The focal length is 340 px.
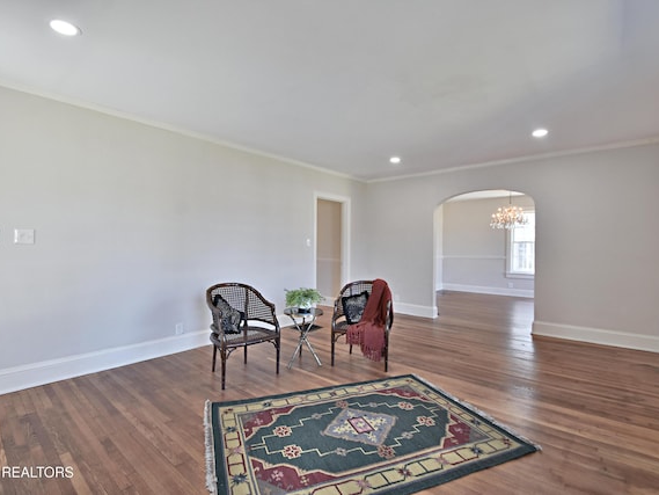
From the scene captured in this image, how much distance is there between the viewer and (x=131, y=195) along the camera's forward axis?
360cm

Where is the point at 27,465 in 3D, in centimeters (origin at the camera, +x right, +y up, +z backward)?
(-173, -125, -198)

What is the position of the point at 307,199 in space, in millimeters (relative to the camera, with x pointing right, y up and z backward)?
(-355, 788, -5560)

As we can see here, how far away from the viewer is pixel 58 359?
317cm

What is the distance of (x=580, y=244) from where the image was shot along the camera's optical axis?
14.7 ft

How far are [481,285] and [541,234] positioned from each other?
4626mm

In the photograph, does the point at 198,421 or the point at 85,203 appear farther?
the point at 85,203

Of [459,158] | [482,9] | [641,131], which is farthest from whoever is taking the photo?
[459,158]

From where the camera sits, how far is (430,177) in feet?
19.4

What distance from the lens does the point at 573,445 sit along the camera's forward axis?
82.4 inches

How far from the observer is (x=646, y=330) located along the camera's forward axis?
4.04 metres

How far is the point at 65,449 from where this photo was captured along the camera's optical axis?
6.97 feet

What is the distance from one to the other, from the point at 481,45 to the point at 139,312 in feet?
13.0

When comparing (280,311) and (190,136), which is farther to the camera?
(280,311)

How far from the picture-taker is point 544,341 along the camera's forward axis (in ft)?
14.6

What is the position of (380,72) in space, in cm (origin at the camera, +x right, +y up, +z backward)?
(39, 132, -252)

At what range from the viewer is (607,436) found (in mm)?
2196

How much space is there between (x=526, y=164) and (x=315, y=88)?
370 cm

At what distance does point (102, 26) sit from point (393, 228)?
16.9 feet

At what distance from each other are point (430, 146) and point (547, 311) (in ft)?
9.44

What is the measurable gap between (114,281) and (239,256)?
58.5 inches

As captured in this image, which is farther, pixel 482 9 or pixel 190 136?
pixel 190 136

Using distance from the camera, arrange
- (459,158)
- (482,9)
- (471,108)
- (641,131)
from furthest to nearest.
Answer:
1. (459,158)
2. (641,131)
3. (471,108)
4. (482,9)
